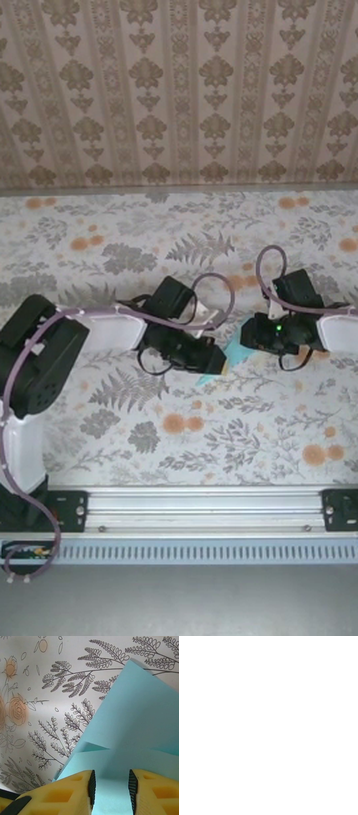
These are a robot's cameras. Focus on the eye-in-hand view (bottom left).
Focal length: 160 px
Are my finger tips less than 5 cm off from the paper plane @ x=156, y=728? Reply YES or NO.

YES

